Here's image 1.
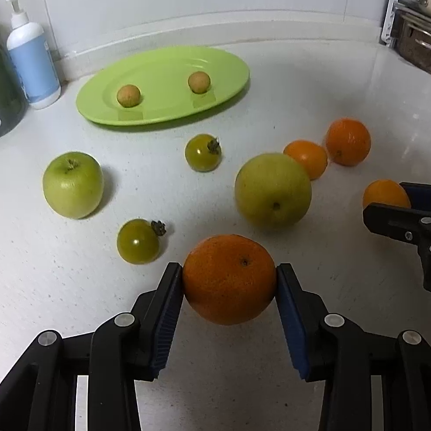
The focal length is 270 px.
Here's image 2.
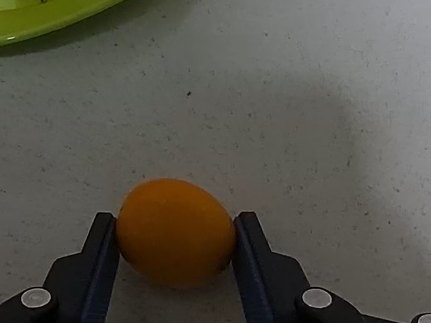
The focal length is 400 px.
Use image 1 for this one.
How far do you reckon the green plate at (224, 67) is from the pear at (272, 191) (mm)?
Looks like 246 mm.

